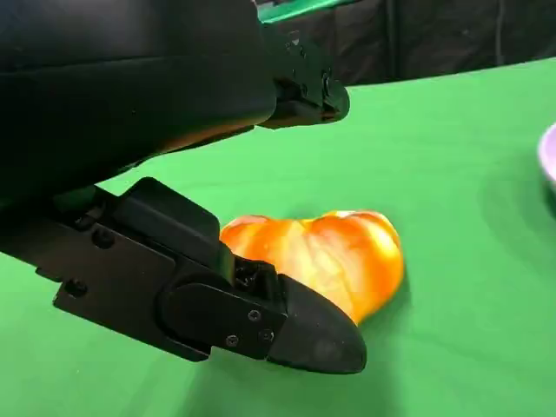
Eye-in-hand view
which is deeper the spot at pixel column 47, row 61 or the bread at column 325, row 261
A: the spot at pixel column 47, row 61
B: the bread at column 325, row 261
B: the bread at column 325, row 261
Is the spot at pixel column 427, row 228 nearer to the camera than the spot at pixel column 380, row 182, or the other way round?
A: the spot at pixel column 380, row 182
B: the spot at pixel column 427, row 228
B: the spot at pixel column 427, row 228
How far into the scene is the spot at pixel column 221, row 374, counting from the camera?
A: 32.4cm
B: 15.9cm
B: 15.9cm
Please report the distance between the lens and the spot at pixel column 464, row 226.
A: 20.4cm
B: 33.0cm
A: 20.4cm
Judging from the image, how far is the bread at column 325, row 261 from the spot at pixel column 134, row 84?
A: 4.7cm
B: 10.3cm
C: 2.2cm
D: 22.6cm
B: 10.3cm
